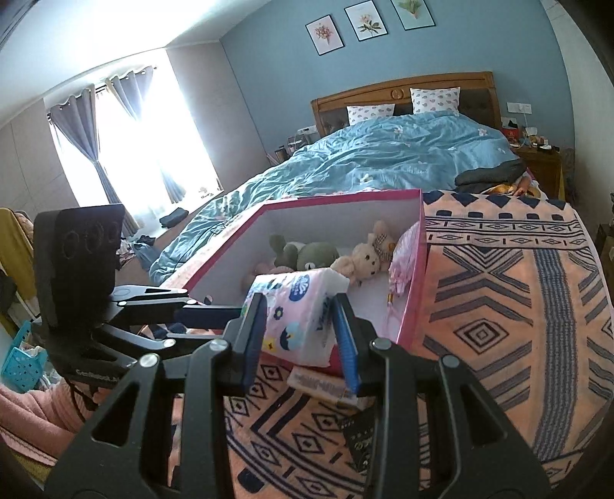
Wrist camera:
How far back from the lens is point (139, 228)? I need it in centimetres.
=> 208.0 cm.
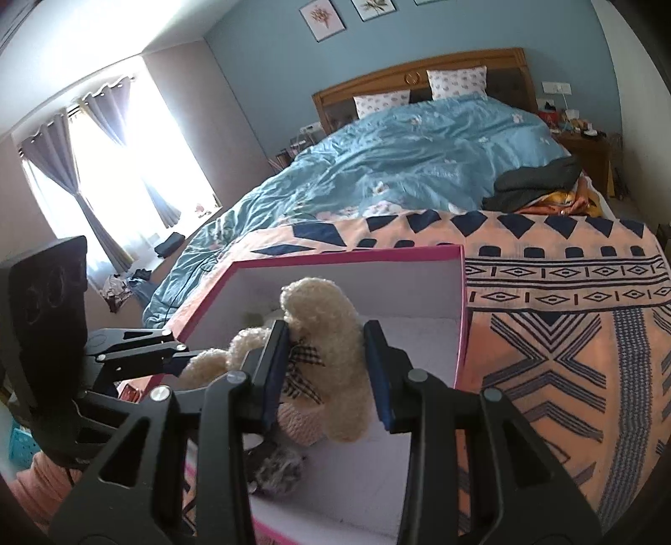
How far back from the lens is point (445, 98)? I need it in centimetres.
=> 120.5 cm.
